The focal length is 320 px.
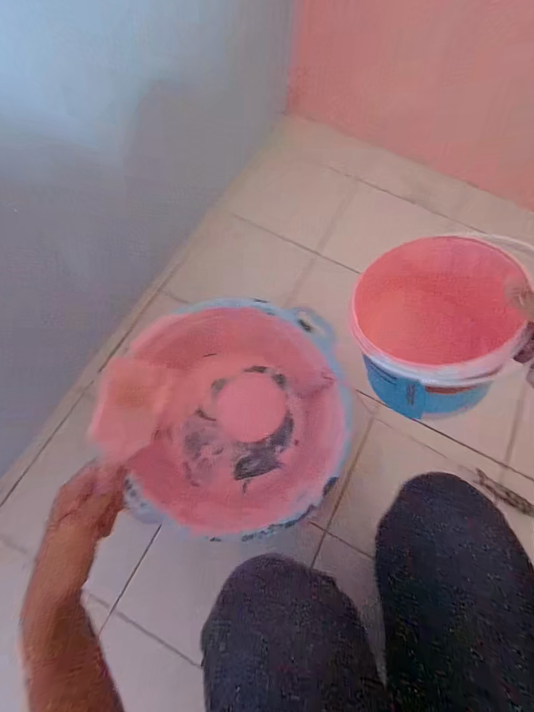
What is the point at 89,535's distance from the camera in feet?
1.013

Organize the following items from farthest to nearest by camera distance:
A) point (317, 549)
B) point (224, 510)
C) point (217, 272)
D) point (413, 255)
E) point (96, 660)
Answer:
point (217, 272) → point (317, 549) → point (224, 510) → point (413, 255) → point (96, 660)

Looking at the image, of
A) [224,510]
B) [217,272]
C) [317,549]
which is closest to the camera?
[224,510]

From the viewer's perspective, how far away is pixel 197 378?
0.713 m

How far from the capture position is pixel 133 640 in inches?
21.86

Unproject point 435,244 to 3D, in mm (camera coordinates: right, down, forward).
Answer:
(204, -136, 393)

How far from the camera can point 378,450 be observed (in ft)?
2.236

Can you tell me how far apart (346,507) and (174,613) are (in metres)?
0.371

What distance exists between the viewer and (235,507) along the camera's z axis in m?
0.595

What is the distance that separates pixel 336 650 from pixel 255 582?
0.105 meters

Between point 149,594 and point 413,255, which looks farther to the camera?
point 149,594

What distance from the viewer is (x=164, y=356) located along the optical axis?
25.85 inches

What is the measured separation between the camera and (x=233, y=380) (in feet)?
2.446

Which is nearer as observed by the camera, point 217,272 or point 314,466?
point 314,466

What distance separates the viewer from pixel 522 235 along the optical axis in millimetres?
934

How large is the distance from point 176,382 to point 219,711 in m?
0.501

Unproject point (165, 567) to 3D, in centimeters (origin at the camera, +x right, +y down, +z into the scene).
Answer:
(-19.1, 40.0, 61.2)

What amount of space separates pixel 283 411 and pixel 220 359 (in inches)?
7.52

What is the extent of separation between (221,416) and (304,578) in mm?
423

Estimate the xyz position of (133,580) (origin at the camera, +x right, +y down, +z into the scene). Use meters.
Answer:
(-0.254, 0.428, 0.618)

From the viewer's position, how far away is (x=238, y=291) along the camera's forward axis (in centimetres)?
92.7

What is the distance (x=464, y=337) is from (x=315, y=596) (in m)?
0.348
